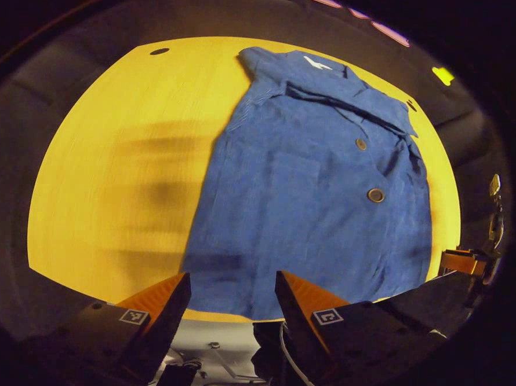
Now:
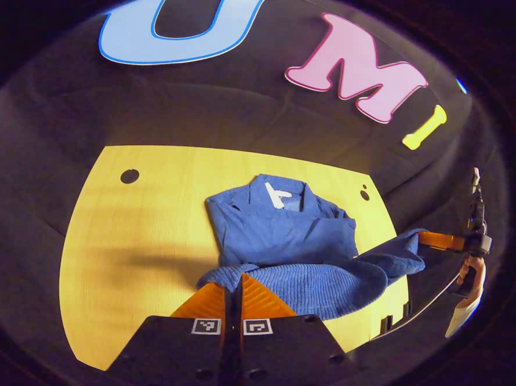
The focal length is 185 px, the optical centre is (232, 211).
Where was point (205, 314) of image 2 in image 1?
on the gripper
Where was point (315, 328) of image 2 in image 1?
on the gripper
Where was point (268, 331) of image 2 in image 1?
on the gripper
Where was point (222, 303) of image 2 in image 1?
on the gripper
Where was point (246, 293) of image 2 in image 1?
on the gripper
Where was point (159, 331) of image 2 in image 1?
on the gripper
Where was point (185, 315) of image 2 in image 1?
on the gripper
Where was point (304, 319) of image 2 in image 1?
on the gripper
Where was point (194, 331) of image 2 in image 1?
on the gripper
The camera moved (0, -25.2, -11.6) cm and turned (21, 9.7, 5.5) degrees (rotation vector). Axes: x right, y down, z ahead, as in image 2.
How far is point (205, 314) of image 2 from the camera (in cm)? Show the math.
In image 1: it moves with the camera, so can't triangulate
Depth: about 9.0 cm
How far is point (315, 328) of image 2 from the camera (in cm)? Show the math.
In image 1: it moves with the camera, so can't triangulate
Depth: about 6.3 cm
